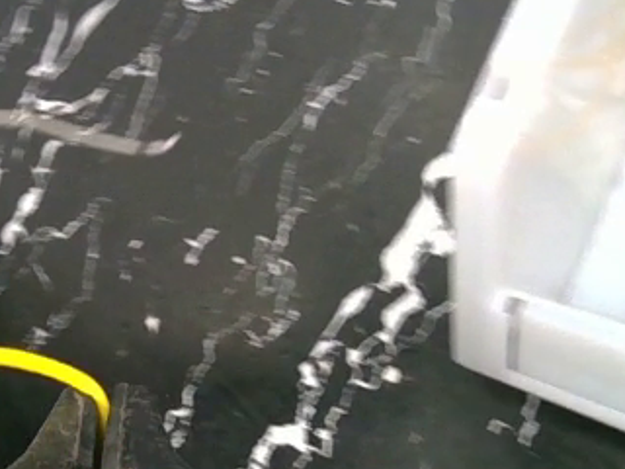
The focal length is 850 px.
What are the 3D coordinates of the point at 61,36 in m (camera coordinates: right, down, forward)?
(-0.117, -0.093, 0.389)

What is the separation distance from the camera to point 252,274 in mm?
302

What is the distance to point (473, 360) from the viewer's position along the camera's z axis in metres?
0.229

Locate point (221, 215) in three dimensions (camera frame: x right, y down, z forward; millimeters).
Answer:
(-34, -7, 315)

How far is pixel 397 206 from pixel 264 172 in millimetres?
54

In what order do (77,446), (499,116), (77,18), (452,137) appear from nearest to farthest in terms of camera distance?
(77,446)
(499,116)
(452,137)
(77,18)

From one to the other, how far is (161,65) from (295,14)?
63mm

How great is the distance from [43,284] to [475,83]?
19.1cm

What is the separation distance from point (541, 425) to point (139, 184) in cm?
17.9

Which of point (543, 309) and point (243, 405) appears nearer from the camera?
point (543, 309)

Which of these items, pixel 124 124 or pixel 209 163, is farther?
pixel 124 124

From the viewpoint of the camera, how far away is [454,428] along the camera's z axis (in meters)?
0.254

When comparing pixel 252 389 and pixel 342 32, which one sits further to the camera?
pixel 342 32

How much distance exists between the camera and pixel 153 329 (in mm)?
316

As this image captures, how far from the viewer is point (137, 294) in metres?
0.325

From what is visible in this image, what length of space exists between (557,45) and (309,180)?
124 mm

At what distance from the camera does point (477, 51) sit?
0.285 metres

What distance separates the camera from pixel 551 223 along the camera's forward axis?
225 millimetres

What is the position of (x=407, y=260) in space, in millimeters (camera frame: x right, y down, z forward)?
(28, 9, 276)

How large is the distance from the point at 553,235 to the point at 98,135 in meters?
0.205

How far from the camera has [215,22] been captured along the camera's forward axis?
34.3cm

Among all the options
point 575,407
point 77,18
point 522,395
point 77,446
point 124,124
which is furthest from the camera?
point 77,18

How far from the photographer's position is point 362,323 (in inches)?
10.90
